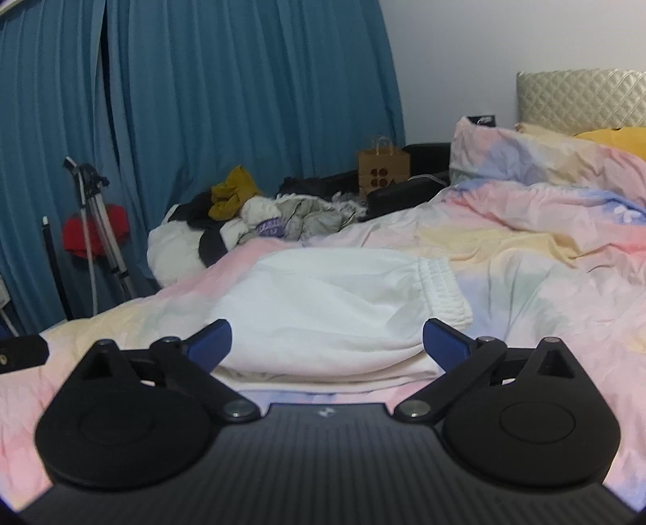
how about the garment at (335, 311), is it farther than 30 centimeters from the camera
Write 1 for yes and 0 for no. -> 1
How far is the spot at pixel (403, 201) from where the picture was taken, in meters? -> 1.13 meters.
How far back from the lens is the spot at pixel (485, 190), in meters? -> 0.76 meters.
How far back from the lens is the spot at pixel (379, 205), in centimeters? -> 113 centimeters.
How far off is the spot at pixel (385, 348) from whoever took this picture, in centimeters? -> 29 centimeters.
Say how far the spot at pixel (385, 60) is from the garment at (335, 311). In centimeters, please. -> 192 centimeters.
